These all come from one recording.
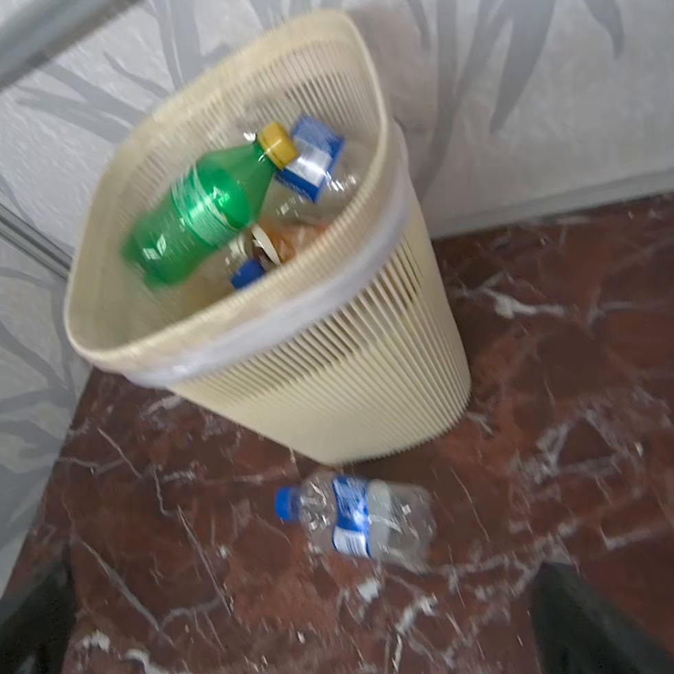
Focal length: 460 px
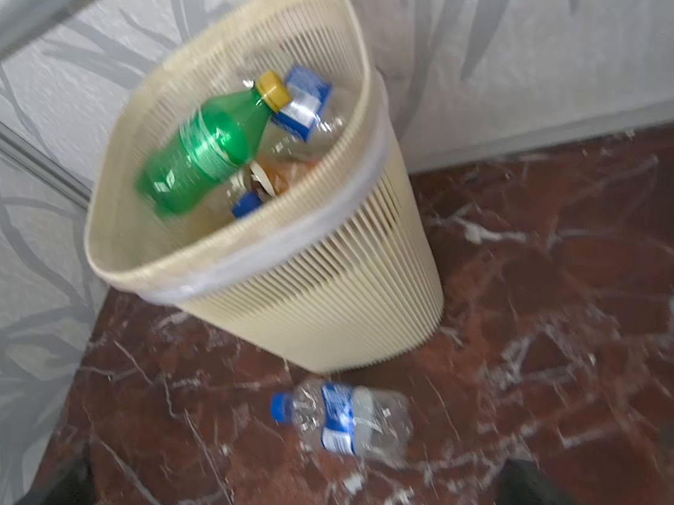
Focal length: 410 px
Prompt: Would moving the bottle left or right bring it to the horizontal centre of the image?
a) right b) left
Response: a

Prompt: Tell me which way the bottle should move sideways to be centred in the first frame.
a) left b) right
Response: b

